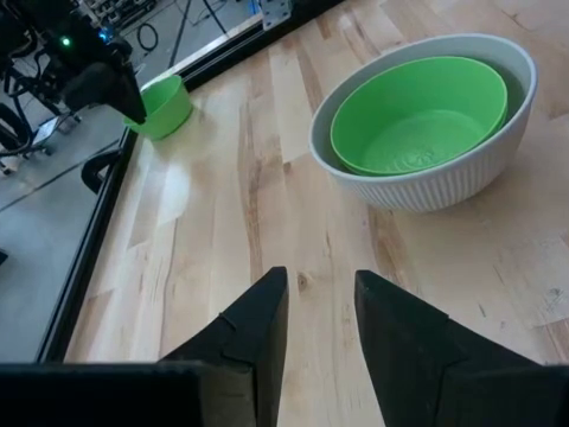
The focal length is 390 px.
Which has the larger depth value, pixel (162,134) or pixel (69,192)? Answer: pixel (69,192)
Report the depth value at pixel (49,262). Answer: approximately 214.8 centimeters
Guess how far pixel (358,203) is from the lens. Answer: approximately 33.8 centimeters
How far into the scene is pixel (245,110), counting from the camera? Answer: approximately 57.4 centimeters
how about pixel (566,50), is it farther than 17 centimeters from the camera
Return a boolean. Answer: true
i need the depth for pixel (432,212) Answer: approximately 29.4 centimeters
Estimate the distance that separates pixel (162,134) and pixel (358,203). Answer: approximately 43.9 centimeters
